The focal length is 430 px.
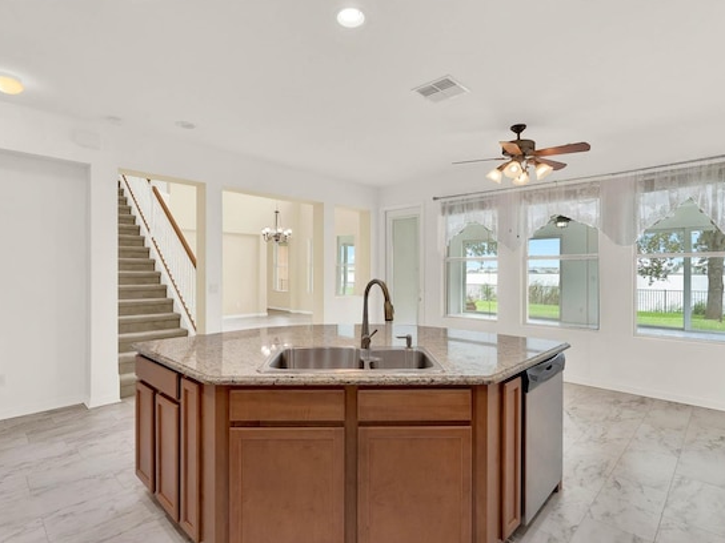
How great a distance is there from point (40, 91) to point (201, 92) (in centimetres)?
122

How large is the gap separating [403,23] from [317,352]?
1.89 meters

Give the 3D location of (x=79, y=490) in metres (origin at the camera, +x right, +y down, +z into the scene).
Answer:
(-1.64, 1.27, 2.45)

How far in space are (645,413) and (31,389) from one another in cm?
547

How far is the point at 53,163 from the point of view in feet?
12.6

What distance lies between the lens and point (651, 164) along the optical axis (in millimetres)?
4402

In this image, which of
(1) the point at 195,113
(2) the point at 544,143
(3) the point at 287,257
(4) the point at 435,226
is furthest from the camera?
(3) the point at 287,257

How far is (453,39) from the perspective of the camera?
8.45 feet

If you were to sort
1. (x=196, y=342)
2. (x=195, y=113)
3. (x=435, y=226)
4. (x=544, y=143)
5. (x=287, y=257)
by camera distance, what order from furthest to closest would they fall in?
(x=287, y=257) > (x=435, y=226) > (x=544, y=143) > (x=195, y=113) > (x=196, y=342)

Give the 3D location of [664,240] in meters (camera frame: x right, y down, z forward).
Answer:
(3.05, -0.31, 4.39)

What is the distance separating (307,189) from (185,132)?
6.40ft

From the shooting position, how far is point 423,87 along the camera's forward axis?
10.6 ft

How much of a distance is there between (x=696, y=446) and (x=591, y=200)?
2610 mm

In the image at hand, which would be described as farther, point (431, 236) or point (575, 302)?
point (431, 236)

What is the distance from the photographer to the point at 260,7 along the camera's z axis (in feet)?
7.49

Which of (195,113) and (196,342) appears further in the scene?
(195,113)

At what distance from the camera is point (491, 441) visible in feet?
5.83

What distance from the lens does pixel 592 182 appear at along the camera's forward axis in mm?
4742

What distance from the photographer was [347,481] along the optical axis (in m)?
1.74

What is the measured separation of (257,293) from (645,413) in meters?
9.13

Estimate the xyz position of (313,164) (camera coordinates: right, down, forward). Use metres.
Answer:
(-0.62, -1.36, 5.46)

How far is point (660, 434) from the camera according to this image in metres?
3.38

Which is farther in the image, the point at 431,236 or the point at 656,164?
the point at 431,236
